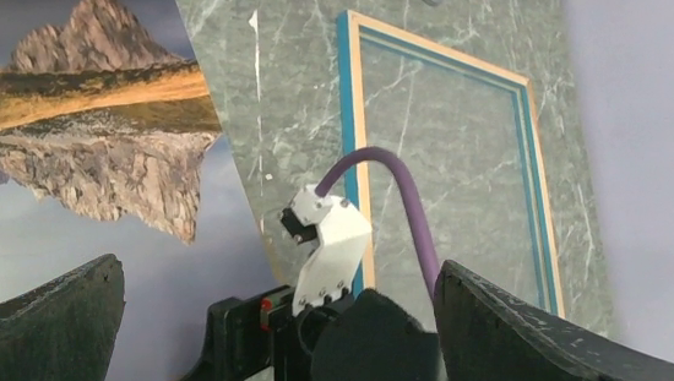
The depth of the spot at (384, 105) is 62.0 centimeters.
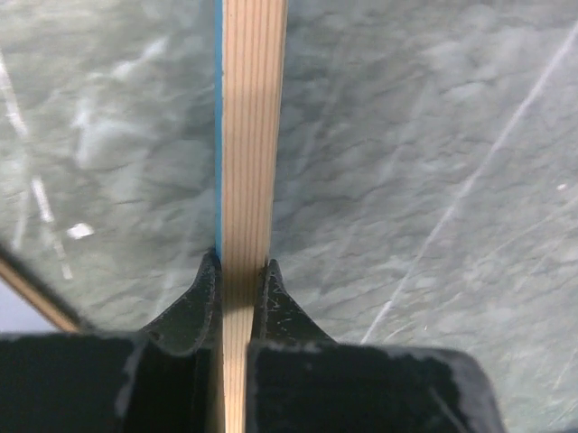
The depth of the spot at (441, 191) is 16.4 centimeters.
